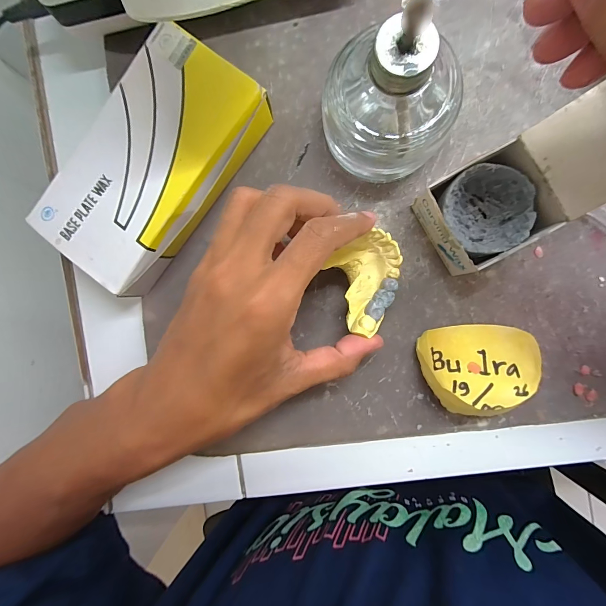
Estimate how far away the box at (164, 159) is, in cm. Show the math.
Endpoints: (227, 60), (77, 266)
Real size ≈ 16.5 cm
Size in the image = sqrt((227 - 77)^2 + (266 - 60)^2) = 255 px
Focal length ≈ 310 px
Distance = focal length * real size / size in the image = 310 * 16.5 / 255 = 20.1 cm
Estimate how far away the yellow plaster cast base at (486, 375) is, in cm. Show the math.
Endpoints: (420, 369), (541, 369)
Real size ≈ 7.3 cm
Size in the image = 541 - 420 = 121 px
Distance = focal length * real size / size in the image = 310 * 7.3 / 121 = 18.7 cm
